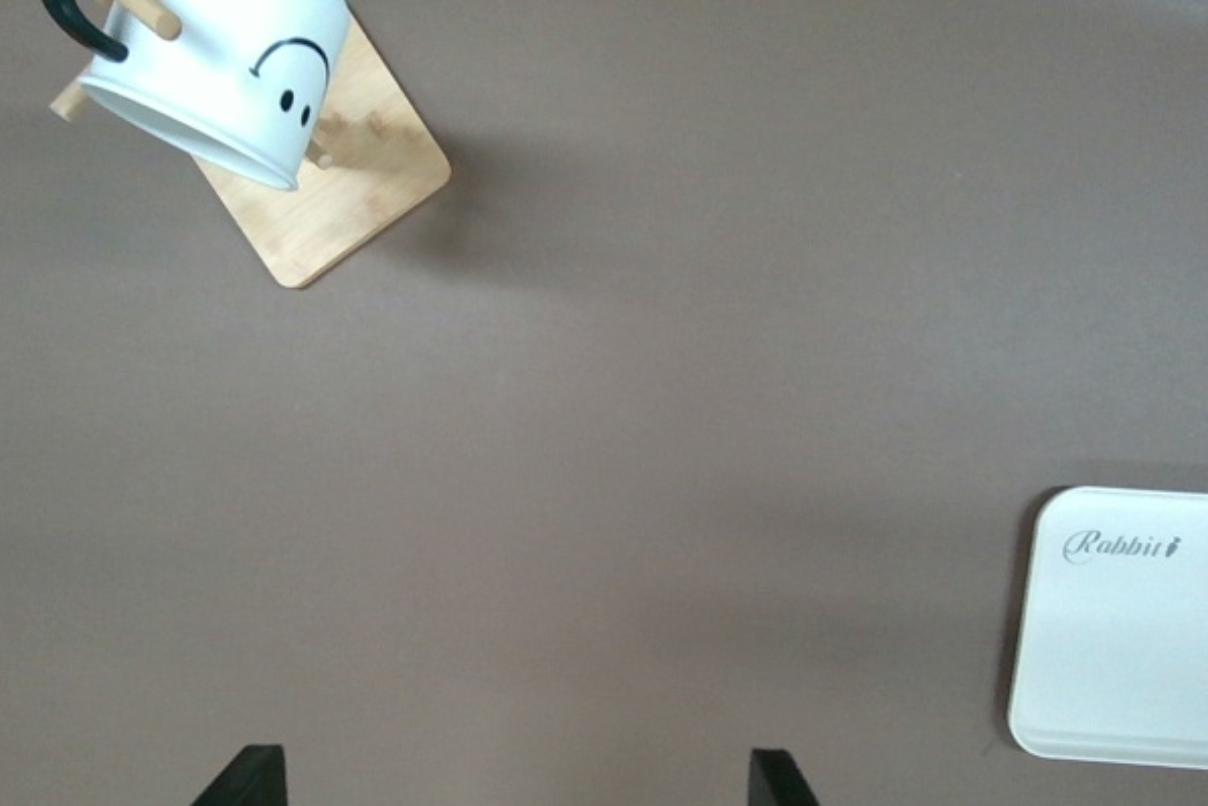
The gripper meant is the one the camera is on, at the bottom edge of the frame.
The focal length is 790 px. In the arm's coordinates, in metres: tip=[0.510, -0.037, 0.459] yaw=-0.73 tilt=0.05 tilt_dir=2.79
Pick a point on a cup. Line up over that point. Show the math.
Cup: pixel (229, 92)
Where the gripper would land: (582, 510)
Gap right in the image ~ -0.133 m
Gap up in the image ~ 0.212 m
Image right, in the arm's axes = (cos(yaw), sin(yaw)) = (cos(-0.73), sin(-0.73)) = (0.745, -0.667)
Image up, in the arm's axes = (-sin(yaw), cos(yaw)) = (0.667, 0.745)
Move = gap right * image right + gap up * image up = -0.133 * (0.745, -0.667) + 0.212 * (0.667, 0.745) = (0.042, 0.247) m
Target = tip + move = (0.510, -0.037) + (0.042, 0.247) = (0.552, 0.210) m
Length of the move = sqrt(0.042**2 + 0.247**2) = 0.251 m
Already lined up (within 0.02 m)? 0.251 >= 0.02, so no
